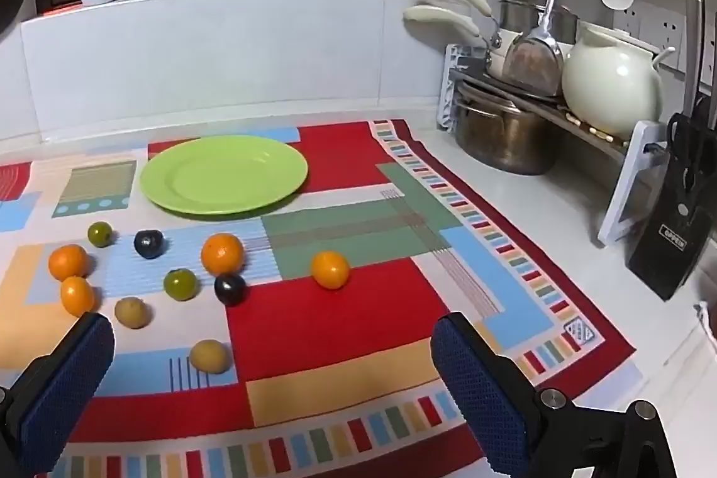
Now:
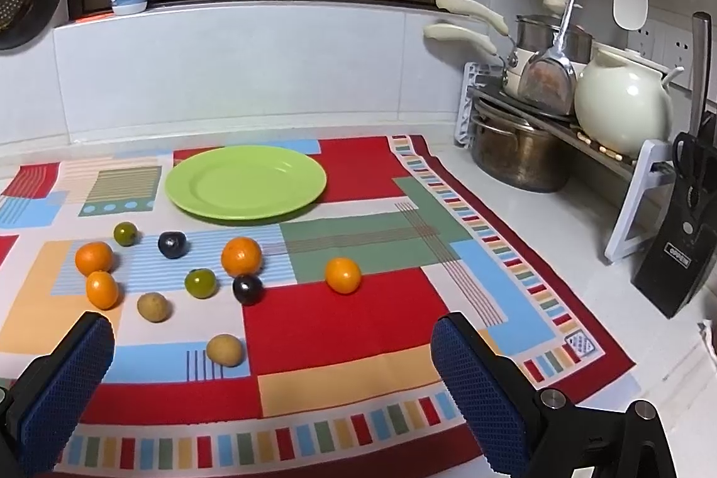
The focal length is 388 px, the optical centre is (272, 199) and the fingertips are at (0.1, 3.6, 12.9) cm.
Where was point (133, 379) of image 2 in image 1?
[114, 392]
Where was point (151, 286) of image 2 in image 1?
[129, 290]
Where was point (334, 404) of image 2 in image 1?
[329, 408]
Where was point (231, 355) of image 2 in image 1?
[216, 361]
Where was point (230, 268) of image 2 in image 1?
[211, 267]
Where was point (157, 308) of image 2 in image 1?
[136, 313]
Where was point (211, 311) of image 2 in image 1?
[192, 313]
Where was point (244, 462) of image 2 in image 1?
[237, 477]
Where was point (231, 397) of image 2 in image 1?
[218, 407]
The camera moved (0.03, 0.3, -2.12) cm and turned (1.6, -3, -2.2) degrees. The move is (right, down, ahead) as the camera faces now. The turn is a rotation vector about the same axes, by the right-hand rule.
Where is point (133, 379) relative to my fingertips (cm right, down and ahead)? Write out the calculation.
Match in image 1: (114, 392)
Lens distortion: too large to triangulate
Depth by eye ≈ 26.2 cm
Right of the camera ≈ -10.7 cm
Down from the camera ≈ 13.9 cm
Offset = (right, down, depth) − fingertips = (-10.7, 13.9, 26.2) − (0.1, 3.6, 12.9) = (-10.8, 10.3, 13.3) cm
Between the fingers? no
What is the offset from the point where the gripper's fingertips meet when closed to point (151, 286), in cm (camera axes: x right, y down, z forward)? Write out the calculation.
Match in image 1: (129, 290)
Lens distortion: small
Corrected for the turn = (129, 290) rotated by (-1.6, 3, 2.2) degrees = (147, 295)
Parallax in y = 295 − 286 = 9 px, too small to triangulate
Depth by eye ≈ 35.8 cm
Right of the camera ≈ -11.7 cm
Down from the camera ≈ 8.5 cm
Offset = (right, down, depth) − fingertips = (-11.7, 8.5, 35.8) − (0.1, 3.6, 12.9) = (-11.8, 4.9, 22.9) cm
Between the fingers? no
